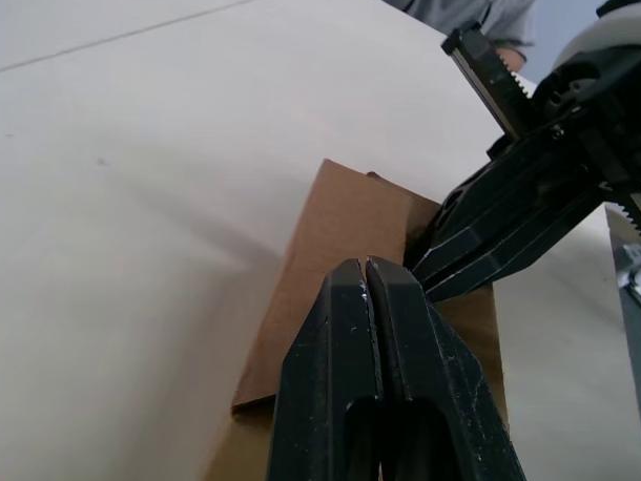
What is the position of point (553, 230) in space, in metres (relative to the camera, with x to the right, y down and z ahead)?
(0.068, -0.003, 0.119)

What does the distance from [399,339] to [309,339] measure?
0.015 metres

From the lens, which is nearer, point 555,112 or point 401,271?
point 401,271

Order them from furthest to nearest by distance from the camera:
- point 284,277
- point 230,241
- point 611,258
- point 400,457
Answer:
point 611,258, point 230,241, point 284,277, point 400,457

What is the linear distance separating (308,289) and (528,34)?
38.34 inches

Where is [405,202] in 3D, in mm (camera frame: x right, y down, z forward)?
(28, -13, 136)

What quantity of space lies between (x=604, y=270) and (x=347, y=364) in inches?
12.36

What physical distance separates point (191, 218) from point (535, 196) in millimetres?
141

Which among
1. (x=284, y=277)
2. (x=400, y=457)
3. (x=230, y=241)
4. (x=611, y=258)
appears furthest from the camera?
(x=611, y=258)

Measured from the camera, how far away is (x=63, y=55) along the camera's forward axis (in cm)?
23.6

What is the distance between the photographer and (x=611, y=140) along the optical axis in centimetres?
11.4

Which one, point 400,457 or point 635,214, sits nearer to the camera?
point 400,457

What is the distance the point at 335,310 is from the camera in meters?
0.070

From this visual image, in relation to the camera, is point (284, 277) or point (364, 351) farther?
point (284, 277)

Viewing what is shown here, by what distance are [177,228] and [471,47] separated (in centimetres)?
13.8

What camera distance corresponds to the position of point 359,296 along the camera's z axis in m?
0.073

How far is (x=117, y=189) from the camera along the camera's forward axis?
18.6 cm

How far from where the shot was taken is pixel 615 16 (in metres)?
0.117

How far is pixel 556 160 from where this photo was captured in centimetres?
12.1

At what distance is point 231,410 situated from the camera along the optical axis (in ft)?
0.295

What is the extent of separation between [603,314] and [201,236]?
25.5cm

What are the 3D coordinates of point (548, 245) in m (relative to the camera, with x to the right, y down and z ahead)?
(0.066, 0.001, 0.118)

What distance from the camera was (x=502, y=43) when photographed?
2.807 ft
